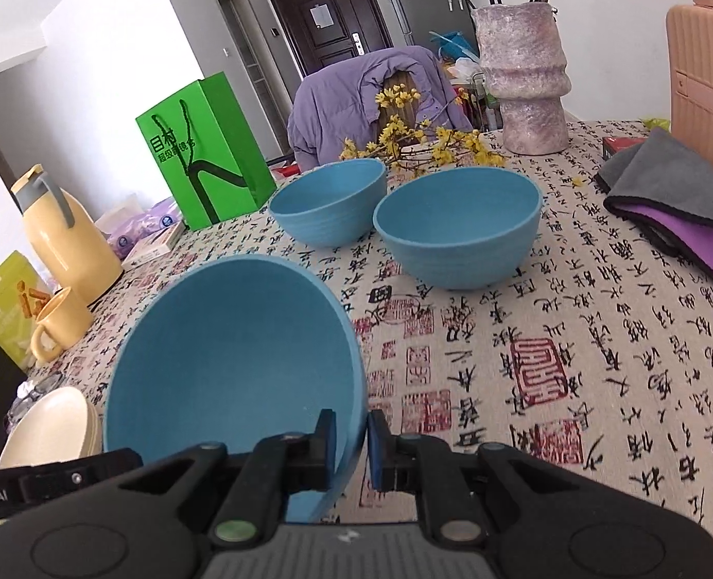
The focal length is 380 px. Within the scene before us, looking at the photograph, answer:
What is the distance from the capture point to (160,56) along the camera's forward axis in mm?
2245

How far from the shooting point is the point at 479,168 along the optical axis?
0.354m

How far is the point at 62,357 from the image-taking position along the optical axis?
0.518 meters

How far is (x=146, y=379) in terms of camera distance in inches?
6.85

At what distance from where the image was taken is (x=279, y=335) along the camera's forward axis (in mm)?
179

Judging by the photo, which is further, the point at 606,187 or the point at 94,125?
the point at 94,125

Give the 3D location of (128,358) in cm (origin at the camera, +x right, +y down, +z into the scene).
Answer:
(-11.6, 3.2, 16.7)

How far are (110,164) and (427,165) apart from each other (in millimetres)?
3400

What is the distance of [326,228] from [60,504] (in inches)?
14.86

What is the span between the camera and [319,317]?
0.161 m

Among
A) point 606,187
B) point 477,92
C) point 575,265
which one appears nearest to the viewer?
point 575,265

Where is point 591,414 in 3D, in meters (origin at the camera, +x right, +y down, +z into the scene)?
(0.149, 0.074, 0.198)

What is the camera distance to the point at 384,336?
31.6 centimetres

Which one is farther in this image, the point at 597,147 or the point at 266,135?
the point at 266,135

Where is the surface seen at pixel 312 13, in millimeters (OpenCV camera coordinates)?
(-507, -3414, 3773)

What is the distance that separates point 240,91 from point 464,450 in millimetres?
3441

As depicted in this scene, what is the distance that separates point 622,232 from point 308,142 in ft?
3.621

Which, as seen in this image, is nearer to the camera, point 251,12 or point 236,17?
point 236,17

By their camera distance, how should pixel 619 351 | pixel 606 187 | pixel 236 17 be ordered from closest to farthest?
pixel 619 351, pixel 606 187, pixel 236 17

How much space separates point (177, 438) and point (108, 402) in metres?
0.042

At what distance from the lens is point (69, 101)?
243.5 centimetres

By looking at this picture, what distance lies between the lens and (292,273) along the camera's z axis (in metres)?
0.155

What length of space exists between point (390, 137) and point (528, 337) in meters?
0.395
